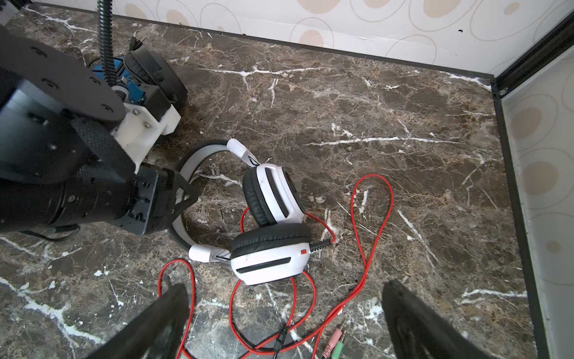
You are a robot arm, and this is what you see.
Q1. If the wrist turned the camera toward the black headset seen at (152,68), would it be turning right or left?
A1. Left

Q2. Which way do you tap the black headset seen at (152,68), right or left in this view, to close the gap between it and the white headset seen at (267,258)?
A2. Right

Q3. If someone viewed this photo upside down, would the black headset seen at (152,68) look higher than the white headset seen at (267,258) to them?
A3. No

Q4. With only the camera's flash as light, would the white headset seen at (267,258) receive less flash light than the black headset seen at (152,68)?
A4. No

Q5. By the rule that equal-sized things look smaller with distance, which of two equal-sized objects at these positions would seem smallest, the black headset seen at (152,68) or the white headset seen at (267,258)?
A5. The black headset

